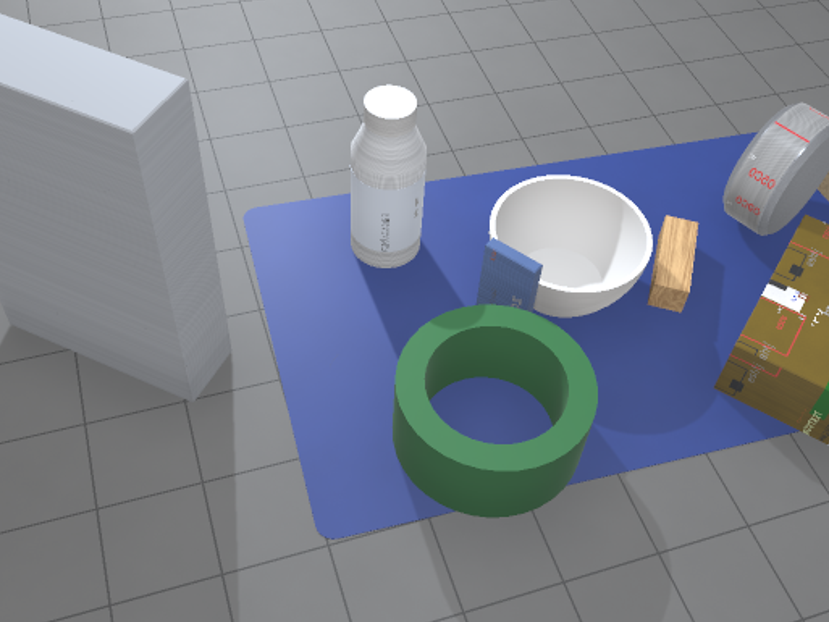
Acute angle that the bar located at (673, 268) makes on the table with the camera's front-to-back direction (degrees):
12
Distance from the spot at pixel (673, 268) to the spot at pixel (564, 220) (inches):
3.0
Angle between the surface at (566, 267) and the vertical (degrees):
90
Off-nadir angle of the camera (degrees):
40
